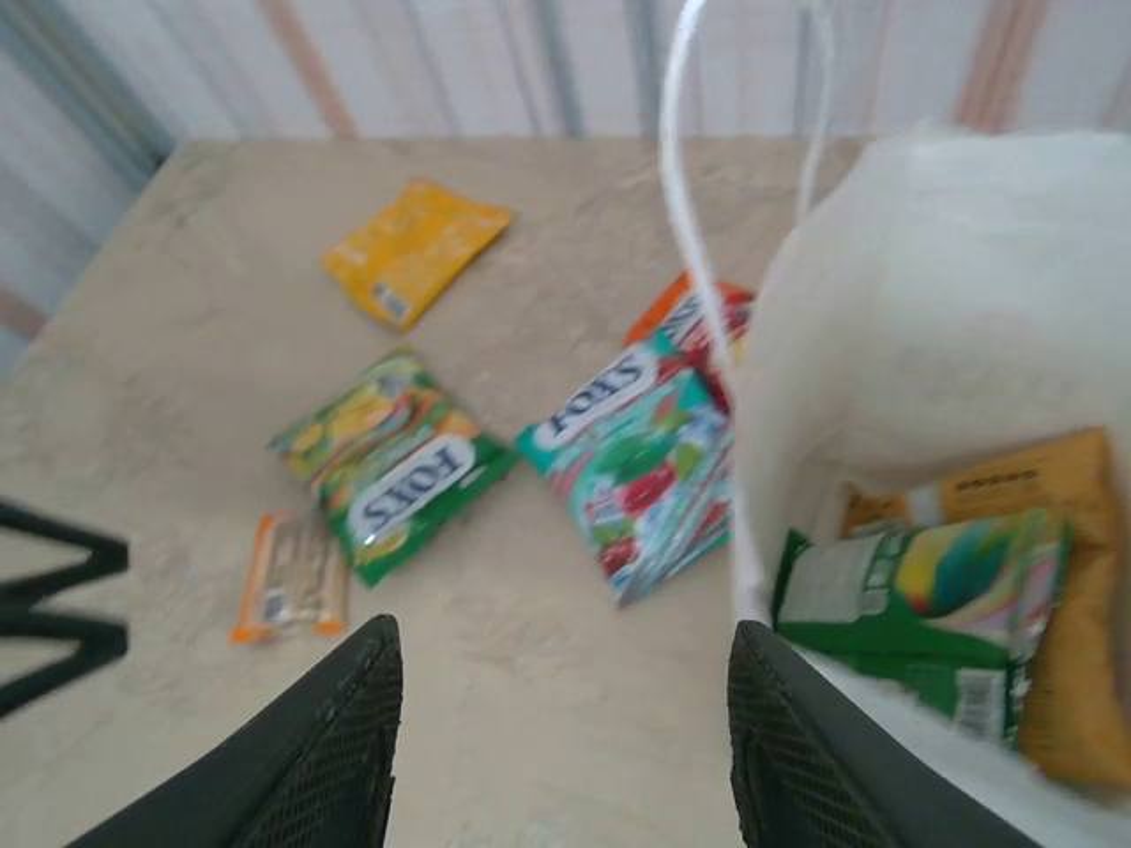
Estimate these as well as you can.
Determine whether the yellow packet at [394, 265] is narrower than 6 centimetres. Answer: No
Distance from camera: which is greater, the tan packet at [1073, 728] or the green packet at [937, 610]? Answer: The green packet
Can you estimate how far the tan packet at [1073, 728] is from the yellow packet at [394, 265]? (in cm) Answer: 55.9 centimetres
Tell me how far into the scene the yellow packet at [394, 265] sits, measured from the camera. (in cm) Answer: 62.2 centimetres
